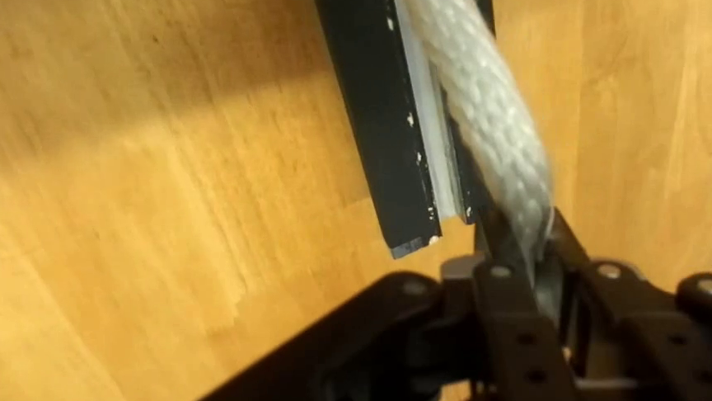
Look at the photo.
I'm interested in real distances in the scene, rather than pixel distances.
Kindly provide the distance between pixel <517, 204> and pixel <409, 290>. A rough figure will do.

44 millimetres.

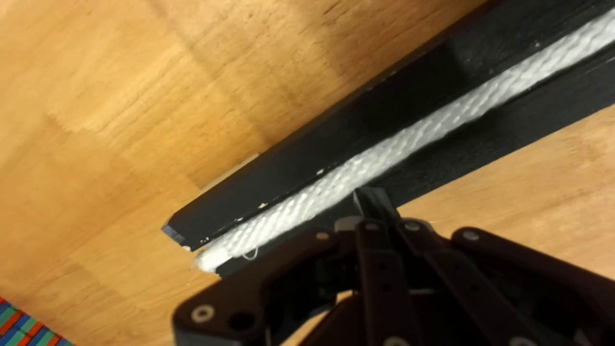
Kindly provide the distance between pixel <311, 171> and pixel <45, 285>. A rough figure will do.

373 millimetres.

